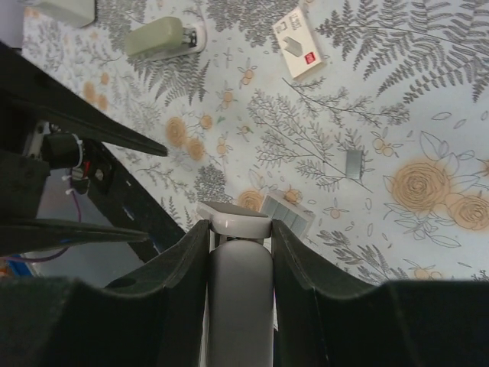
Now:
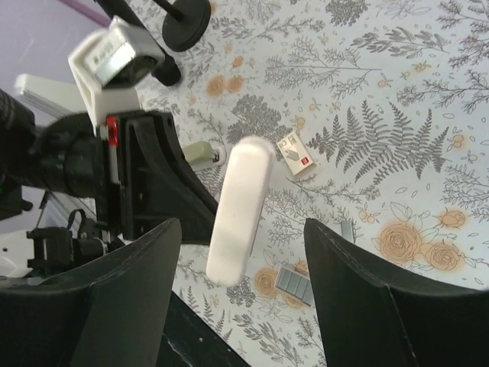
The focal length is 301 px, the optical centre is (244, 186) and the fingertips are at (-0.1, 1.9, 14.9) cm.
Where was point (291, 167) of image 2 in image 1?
[290, 66]
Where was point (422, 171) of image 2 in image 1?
[483, 90]
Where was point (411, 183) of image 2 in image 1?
[460, 107]
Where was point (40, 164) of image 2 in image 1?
out of view
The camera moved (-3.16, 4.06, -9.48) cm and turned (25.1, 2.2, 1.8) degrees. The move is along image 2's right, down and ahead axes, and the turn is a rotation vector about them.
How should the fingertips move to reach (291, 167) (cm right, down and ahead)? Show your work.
In image 1: (290, 66)
Lens distortion: small
Corrected for the turn = (290, 66) rotated by (-25.1, -2.2, -1.8) degrees = (274, 203)
Disparity in y = 203 - 167 = 36 px
Pixels from centre = 203 - 186 = 17 px
Depth = (focal length · move down - pixels from centre · move ahead) / disparity = (301 · 4.06 - 17 · (-9.48)) / 36 = (1222.06 - (-161.16)) / 36 = 1383.22 / 36 = 38.4 cm
Right of the camera = (x - centre x) · depth / focal length = (291 - 244) · 38.4 / 301 = 6.0 cm
Down from the camera = (y - centre y) · depth / focal length = (167 - 186) · 38.4 / 301 = -2.4 cm
From the fingertips = (right, down, depth) - fingertips = (6.0, -2.4, 38.4) - (-0.1, 1.9, 14.9) = (6.1, -4.3, 23.5) cm
Is that point where the fingertips would close? no
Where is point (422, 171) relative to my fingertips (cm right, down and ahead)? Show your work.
In image 1: (483, 90)
Lens distortion: small
Corrected for the turn = (483, 90) rotated by (-25.1, -2.2, -1.8) degrees = (454, 219)
Disparity in y = 219 - 171 = 48 px
Pixels from centre = 219 - 186 = 33 px
Depth = (focal length · move down - pixels from centre · move ahead) / disparity = (301 · 4.06 - 33 · (-9.48)) / 48 = (1222.06 - (-312.84)) / 48 = 1534.9 / 48 = 32.0 cm
Right of the camera ≈ 19.2 cm
Down from the camera ≈ -1.6 cm
From the fingertips = (right, down, depth) - fingertips = (19.2, -1.6, 32.0) - (-0.1, 1.9, 14.9) = (19.3, -3.5, 17.1) cm
Is that point where the fingertips would close? no
